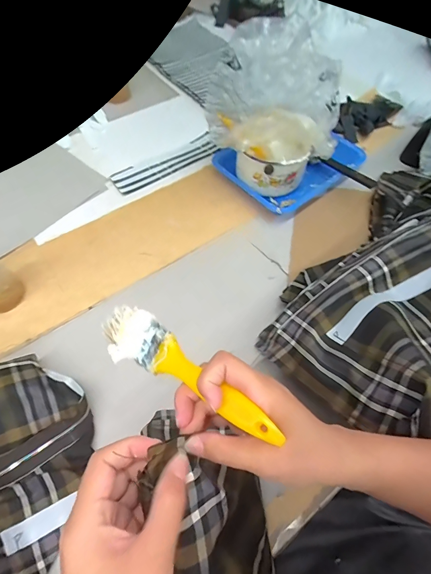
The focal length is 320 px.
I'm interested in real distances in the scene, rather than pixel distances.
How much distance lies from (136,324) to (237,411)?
108 mm

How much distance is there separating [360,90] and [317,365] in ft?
2.50

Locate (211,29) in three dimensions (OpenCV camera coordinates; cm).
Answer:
(-1.1, -70.3, 85.8)

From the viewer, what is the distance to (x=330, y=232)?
68.9cm

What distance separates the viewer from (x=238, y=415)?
0.22m

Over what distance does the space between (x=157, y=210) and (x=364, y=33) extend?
70.1 cm

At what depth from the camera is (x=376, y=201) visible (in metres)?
0.57

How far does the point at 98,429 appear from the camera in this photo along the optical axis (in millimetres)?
400

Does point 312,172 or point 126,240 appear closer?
point 126,240

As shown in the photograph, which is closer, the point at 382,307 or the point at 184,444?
the point at 184,444

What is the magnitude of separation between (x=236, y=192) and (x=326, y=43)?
0.58m

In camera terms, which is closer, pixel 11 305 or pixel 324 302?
pixel 324 302

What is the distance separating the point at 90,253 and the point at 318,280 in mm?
378

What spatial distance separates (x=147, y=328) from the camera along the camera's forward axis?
260 millimetres

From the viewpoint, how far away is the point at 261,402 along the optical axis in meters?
0.22

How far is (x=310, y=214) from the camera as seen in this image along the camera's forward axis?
28.03 inches

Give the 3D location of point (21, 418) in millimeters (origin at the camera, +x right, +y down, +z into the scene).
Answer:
(-230, 155, 373)

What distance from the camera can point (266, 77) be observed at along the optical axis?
487 mm

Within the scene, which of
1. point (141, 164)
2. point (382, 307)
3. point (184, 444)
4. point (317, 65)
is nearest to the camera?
point (184, 444)

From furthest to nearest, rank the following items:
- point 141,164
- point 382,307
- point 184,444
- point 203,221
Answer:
point 141,164, point 203,221, point 382,307, point 184,444

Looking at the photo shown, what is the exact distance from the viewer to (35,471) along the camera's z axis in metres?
0.36

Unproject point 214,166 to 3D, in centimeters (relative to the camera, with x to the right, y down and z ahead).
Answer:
(-0.3, -23.1, 60.4)
